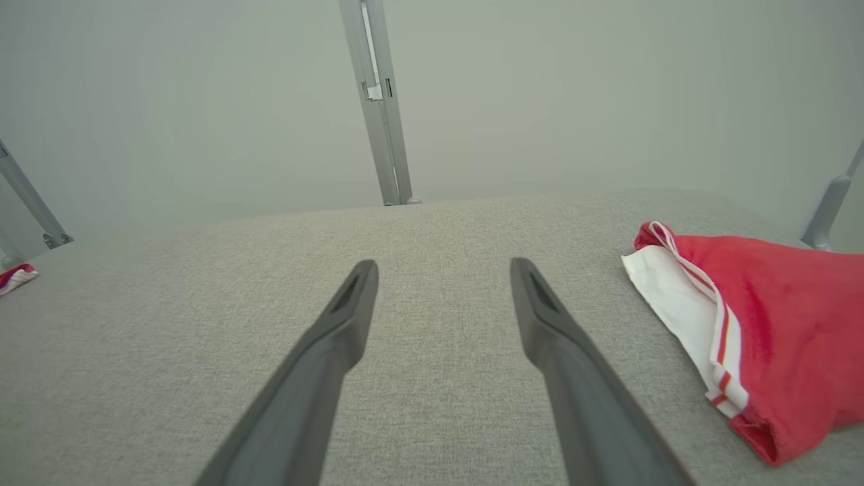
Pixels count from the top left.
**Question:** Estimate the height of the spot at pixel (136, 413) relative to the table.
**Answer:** 0.0 inches

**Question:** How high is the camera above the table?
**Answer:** 7.7 inches

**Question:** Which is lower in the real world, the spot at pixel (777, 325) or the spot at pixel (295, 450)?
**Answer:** the spot at pixel (777, 325)

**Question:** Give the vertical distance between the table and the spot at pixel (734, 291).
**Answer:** 0.6 inches

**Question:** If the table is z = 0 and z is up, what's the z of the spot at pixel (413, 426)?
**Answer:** 0.0 inches

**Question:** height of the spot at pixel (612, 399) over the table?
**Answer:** 5.2 inches

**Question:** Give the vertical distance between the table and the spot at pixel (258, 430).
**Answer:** 5.5 inches

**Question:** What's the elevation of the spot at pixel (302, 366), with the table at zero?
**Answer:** 5.4 inches

